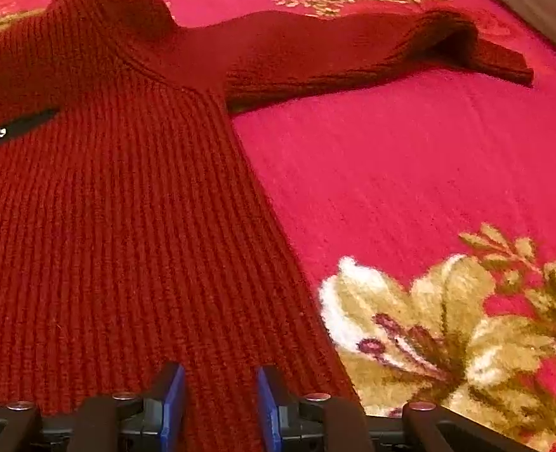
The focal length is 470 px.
How far away from the viewer does the spot at (6,378) sit (mm)? Answer: 158 mm
Is the spot at (190,84) further away from the camera than the spot at (275,262)? (Y/N) Answer: Y
In terms of depth, which comes first from the camera: the spot at (213,63) or the spot at (68,287)? Answer: The spot at (68,287)
Guess how far the spot at (38,244) is from the lens. Measure in mm. Answer: 212 mm
